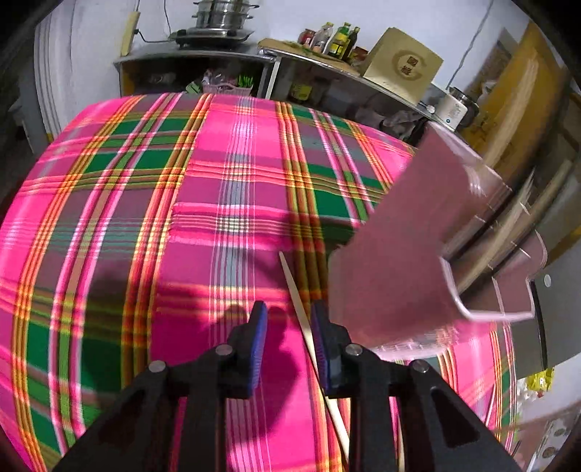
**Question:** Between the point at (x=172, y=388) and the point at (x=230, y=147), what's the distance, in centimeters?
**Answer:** 24.2 centimeters

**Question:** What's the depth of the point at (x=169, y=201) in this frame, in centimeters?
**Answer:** 17.7 centimeters

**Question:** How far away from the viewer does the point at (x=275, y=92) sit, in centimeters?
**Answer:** 102.6 centimeters

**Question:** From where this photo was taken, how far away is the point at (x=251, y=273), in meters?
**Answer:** 0.166 meters

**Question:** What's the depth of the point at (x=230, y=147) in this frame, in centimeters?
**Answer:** 23.4 centimeters

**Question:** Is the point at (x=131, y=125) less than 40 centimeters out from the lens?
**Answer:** yes

